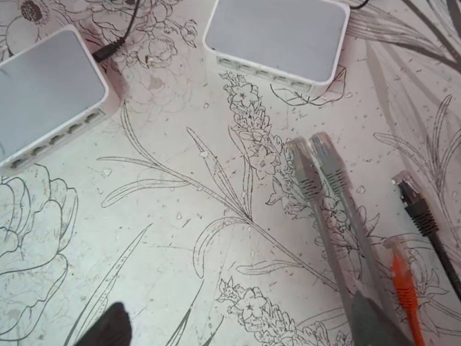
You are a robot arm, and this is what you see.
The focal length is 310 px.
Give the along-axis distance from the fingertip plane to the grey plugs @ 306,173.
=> roughly 133 mm
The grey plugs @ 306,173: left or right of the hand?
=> right
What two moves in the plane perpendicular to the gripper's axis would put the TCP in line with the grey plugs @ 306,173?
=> right by 51 mm, down by 35 mm
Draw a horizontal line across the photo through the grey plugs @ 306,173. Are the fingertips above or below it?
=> below
